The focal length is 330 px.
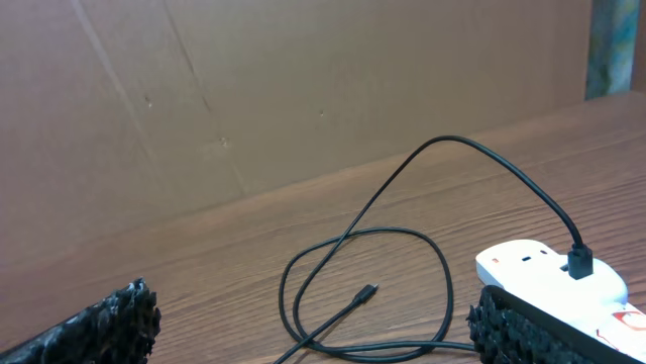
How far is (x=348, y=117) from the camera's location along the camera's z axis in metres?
0.61

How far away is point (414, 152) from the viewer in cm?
57.4

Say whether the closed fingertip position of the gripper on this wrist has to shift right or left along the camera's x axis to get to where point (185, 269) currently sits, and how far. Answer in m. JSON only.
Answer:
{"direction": "left", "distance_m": 0.200}

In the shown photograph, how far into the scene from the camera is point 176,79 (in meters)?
0.57

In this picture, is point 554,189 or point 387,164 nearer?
point 554,189

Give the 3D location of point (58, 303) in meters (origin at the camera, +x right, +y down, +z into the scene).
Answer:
(-0.405, 0.190, 0.501)

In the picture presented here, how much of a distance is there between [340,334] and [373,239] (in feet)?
0.47

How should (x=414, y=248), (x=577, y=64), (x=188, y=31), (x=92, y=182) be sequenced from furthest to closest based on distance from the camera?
(x=92, y=182), (x=577, y=64), (x=188, y=31), (x=414, y=248)

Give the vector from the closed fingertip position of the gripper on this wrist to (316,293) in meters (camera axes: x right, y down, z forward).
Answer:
(-0.004, 0.091, 0.269)

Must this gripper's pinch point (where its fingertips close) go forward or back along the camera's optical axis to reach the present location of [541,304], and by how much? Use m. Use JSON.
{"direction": "forward", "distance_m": 0.127}

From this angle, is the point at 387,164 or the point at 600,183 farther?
the point at 387,164

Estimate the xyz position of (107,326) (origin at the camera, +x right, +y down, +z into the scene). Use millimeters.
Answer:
(-47, 32, 72)

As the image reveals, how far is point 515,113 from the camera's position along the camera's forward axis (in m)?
0.62

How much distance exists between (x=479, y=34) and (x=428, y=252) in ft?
1.35

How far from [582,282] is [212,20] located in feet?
1.91

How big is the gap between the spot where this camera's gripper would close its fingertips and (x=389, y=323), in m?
0.24

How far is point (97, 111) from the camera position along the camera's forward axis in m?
0.59

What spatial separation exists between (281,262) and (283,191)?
0.22 metres

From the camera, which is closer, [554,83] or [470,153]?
[470,153]

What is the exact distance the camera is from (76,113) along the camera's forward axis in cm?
59.0

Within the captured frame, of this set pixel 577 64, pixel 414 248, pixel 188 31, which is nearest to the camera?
pixel 414 248

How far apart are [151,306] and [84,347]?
2.7 centimetres

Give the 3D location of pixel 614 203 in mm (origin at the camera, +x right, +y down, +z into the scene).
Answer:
(320, 25, 353)

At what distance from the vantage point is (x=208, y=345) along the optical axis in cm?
34.1

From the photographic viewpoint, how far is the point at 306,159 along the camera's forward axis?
0.64 meters

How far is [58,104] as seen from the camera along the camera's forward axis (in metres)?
0.58

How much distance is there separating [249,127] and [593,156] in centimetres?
53.4
